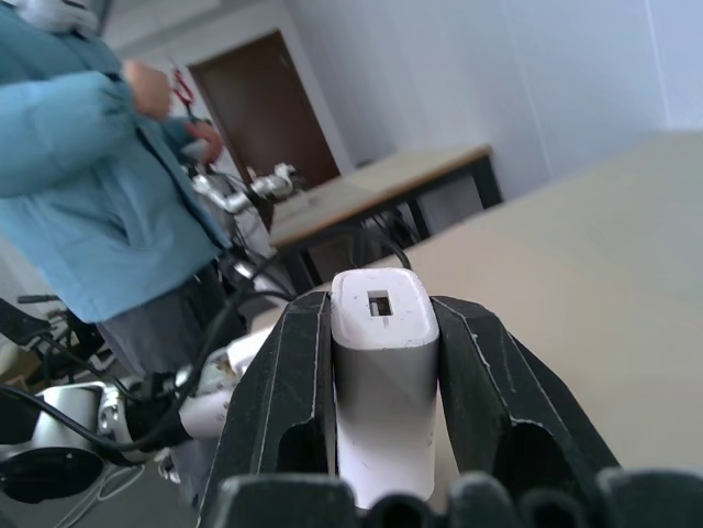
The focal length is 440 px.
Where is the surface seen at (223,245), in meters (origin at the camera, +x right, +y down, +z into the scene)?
(-0.269, -0.040, 0.963)

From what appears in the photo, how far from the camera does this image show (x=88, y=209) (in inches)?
30.54

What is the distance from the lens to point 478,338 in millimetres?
72

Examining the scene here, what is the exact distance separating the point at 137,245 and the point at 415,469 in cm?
83.6

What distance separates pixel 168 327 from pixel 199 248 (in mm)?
172

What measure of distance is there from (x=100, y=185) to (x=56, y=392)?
564 mm

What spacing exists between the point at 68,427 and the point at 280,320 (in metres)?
0.311

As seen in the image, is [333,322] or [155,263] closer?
[333,322]

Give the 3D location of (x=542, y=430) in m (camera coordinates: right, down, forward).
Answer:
(0.027, 0.023, 0.060)

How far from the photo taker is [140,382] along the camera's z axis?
341 millimetres

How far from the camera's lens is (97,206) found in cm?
78.4

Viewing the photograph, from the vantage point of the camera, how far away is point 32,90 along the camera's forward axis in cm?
61.5

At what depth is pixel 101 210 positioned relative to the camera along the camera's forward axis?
790mm

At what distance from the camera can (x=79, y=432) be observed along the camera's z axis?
0.302 meters

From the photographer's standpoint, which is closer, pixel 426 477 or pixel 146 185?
pixel 426 477

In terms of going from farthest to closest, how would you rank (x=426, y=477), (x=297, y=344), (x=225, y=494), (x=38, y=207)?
1. (x=38, y=207)
2. (x=426, y=477)
3. (x=297, y=344)
4. (x=225, y=494)

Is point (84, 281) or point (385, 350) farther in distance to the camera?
point (84, 281)

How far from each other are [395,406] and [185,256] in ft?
2.799

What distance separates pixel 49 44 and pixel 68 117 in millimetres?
233

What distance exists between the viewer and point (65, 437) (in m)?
0.301

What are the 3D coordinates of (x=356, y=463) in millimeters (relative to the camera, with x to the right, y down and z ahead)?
(3, 45, 98)

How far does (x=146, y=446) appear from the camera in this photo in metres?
0.318

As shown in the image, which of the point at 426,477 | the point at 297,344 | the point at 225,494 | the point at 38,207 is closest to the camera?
the point at 225,494
